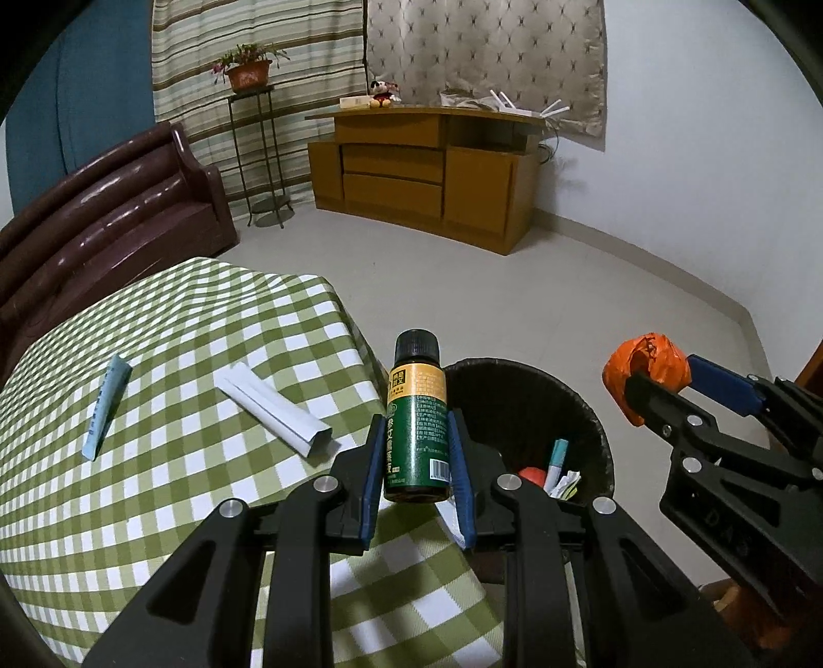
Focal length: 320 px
(1) Estimate, in the real 3D scene, the distance from the orange bag located at x=668, y=363 to the green bottle located at x=418, y=432.
[A] 0.21 metres
[B] 0.12 metres
Solution: B
(2) Looking at this photo, what's the depth of the green bottle located at x=418, y=432?
[A] 0.10 metres
[B] 0.06 metres
[C] 0.18 metres
[D] 0.31 metres
Solution: A
(3) how wide the green bottle located at x=418, y=432 is (m)? A rough figure will do.
Solution: 0.02 metres
